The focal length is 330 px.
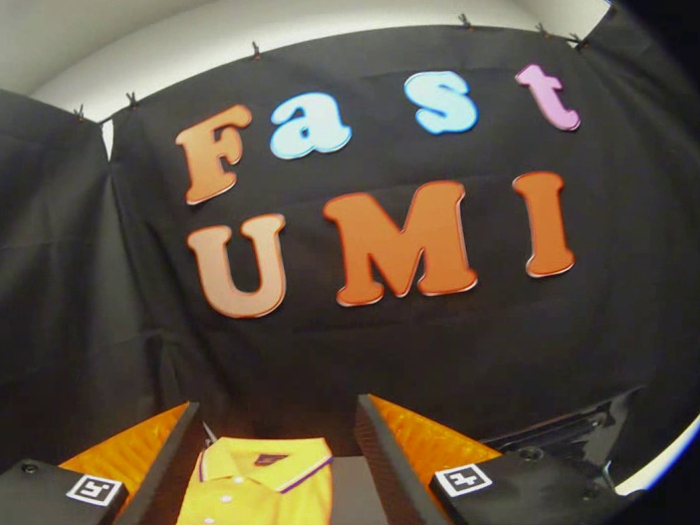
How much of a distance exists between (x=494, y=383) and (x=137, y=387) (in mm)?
1148

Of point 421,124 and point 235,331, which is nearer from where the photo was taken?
point 421,124

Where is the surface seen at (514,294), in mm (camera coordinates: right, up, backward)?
(456, -92, -812)

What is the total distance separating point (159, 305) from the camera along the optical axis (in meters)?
1.040

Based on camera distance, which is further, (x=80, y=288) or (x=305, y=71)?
(x=305, y=71)

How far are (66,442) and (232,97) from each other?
1437 mm

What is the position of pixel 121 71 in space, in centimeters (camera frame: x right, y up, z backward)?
(-106.0, 116.0, -107.0)

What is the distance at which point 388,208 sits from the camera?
0.868m

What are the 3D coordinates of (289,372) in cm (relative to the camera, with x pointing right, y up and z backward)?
(-17.8, -39.3, -95.5)

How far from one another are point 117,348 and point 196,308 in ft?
1.070

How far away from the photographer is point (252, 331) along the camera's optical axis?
966mm

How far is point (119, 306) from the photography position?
903mm

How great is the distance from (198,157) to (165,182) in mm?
169

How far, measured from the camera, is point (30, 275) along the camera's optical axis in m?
0.596

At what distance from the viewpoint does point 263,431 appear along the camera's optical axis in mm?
1027

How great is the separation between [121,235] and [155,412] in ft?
2.548

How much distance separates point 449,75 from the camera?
33.18 inches

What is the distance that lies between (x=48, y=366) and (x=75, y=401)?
15.5 centimetres

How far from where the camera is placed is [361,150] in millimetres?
886

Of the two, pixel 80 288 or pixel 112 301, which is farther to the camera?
pixel 112 301

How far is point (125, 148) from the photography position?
101.7 cm
